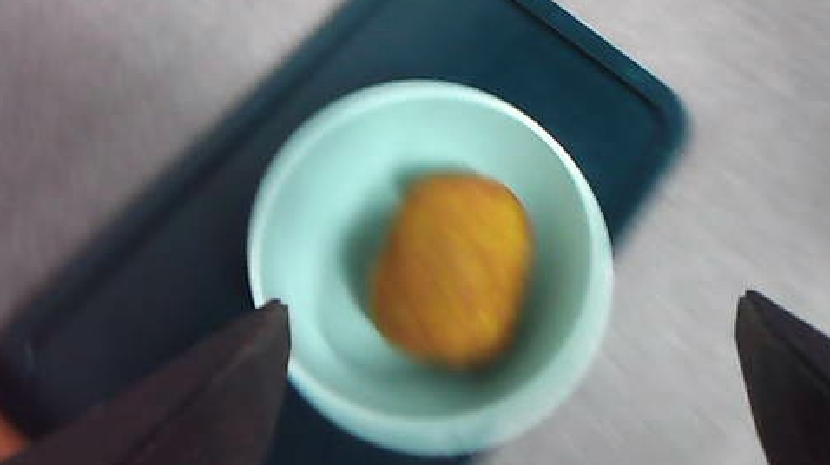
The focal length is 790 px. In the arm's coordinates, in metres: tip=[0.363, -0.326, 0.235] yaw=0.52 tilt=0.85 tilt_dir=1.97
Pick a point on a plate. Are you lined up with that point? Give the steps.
Plate: at (330, 269)
Spot straight below the gripper: (462, 435)
Offset right in the image ≈ -0.053 m
Offset up in the image ≈ 0.067 m
Image right, in the arm's axes = (cos(yaw), sin(yaw)) = (cos(0.52), sin(0.52)) = (0.868, 0.497)
Image up, in the arm's axes = (-sin(yaw), cos(yaw)) = (-0.497, 0.868)
Move = offset right × image right + offset up × image up = -0.053 × (0.868, 0.497) + 0.067 × (-0.497, 0.868) = (-0.079, 0.032) m
New position = tip + move = (0.363, -0.326) + (-0.079, 0.032) = (0.284, -0.294) m
Distance to move = √((-0.079)² + 0.032²) = 0.085 m
Lined up (within 0.02 m)? 0.085 ≥ 0.02, so no
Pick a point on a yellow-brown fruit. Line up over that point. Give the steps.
Yellow-brown fruit: at (450, 266)
Spot straight below the gripper: (462, 435)
Offset right in the image ≈ -0.006 m
Offset up in the image ≈ 0.059 m
Image right, in the arm's axes = (cos(yaw), sin(yaw)) = (cos(0.52), sin(0.52)) = (0.868, 0.497)
Image up, in the arm's axes = (-sin(yaw), cos(yaw)) = (-0.497, 0.868)
Move = offset right × image right + offset up × image up = -0.006 × (0.868, 0.497) + 0.059 × (-0.497, 0.868) = (-0.035, 0.048) m
New position = tip + move = (0.363, -0.326) + (-0.035, 0.048) = (0.328, -0.278) m
Distance to move = √((-0.035)² + 0.048²) = 0.059 m
Lined up to begin with (within 0.02 m)? 0.059 ≥ 0.02, so no
